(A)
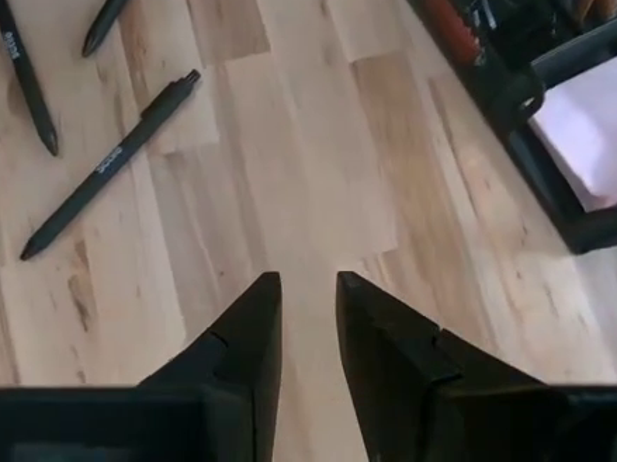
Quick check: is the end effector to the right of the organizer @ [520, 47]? no
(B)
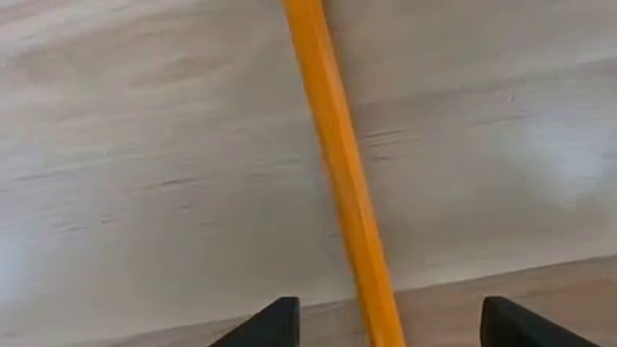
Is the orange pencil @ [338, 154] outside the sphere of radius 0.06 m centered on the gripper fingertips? no
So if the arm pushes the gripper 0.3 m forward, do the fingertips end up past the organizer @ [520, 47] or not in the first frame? yes
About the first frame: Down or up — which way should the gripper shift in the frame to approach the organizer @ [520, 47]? up
